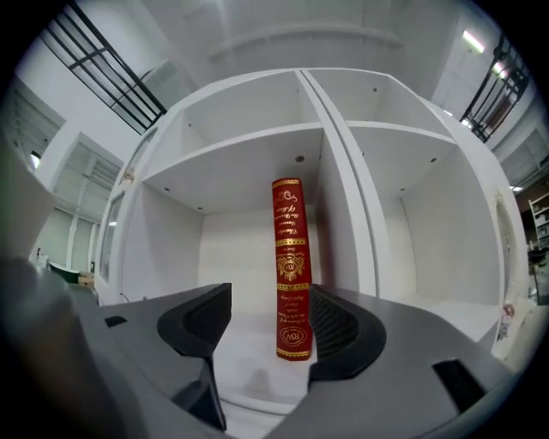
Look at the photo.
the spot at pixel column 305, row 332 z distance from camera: 5.3 inches.
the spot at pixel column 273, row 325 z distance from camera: 11.1 inches.
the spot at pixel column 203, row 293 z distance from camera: 2.5 inches.
